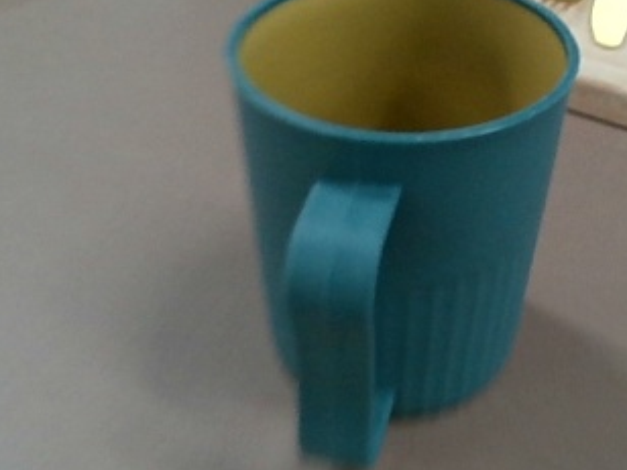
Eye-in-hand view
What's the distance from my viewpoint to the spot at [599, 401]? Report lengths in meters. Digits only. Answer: 0.220
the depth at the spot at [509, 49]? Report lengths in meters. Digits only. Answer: 0.204
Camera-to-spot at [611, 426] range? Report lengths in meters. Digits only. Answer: 0.214
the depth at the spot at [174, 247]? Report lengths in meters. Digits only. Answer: 0.281
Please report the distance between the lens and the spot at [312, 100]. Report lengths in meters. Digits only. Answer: 0.219
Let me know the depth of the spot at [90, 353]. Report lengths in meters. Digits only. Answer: 0.245
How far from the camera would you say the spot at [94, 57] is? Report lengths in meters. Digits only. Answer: 0.392
